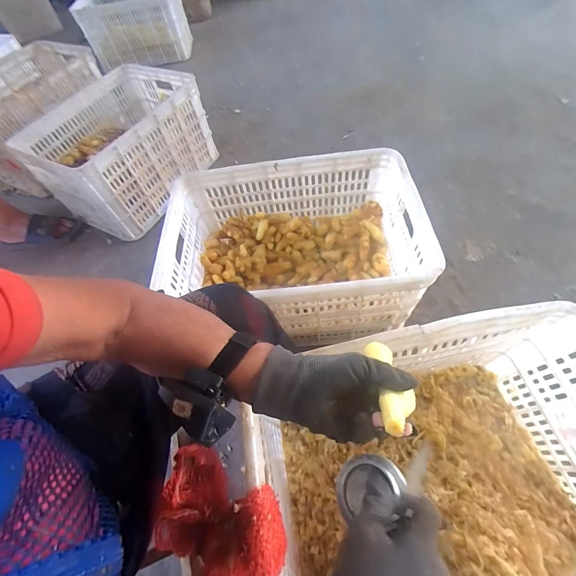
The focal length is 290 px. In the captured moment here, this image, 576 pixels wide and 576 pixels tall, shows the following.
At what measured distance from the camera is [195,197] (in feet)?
2.39

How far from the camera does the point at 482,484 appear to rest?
1.508 ft

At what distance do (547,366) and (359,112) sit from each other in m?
1.11

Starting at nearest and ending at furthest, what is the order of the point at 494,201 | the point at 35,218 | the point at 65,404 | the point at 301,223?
the point at 65,404 → the point at 301,223 → the point at 494,201 → the point at 35,218

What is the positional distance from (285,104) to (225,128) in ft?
0.97

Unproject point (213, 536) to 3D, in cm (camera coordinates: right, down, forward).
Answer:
(-9.0, 29.9, 35.1)

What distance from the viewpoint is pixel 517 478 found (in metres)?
0.52

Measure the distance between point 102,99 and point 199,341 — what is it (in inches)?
48.08

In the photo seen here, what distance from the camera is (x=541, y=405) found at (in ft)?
1.74

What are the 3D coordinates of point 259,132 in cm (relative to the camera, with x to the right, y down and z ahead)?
(-11.9, -66.1, 123.8)

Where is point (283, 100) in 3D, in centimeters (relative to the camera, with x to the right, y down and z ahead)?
(-1.9, -86.4, 133.7)

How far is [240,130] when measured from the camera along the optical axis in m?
1.23

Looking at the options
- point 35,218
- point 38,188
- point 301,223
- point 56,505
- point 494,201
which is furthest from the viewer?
point 38,188

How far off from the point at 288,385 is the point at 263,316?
119 millimetres

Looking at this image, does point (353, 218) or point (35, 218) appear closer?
point (353, 218)

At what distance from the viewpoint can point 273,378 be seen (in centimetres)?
25.8

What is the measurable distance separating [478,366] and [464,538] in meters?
0.38

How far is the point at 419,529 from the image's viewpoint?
0.685 ft

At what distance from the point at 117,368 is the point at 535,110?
160.1cm

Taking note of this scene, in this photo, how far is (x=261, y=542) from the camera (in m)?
0.33

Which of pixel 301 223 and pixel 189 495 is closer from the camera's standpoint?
pixel 189 495

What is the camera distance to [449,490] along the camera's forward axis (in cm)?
44.6

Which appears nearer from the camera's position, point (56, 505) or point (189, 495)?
point (56, 505)
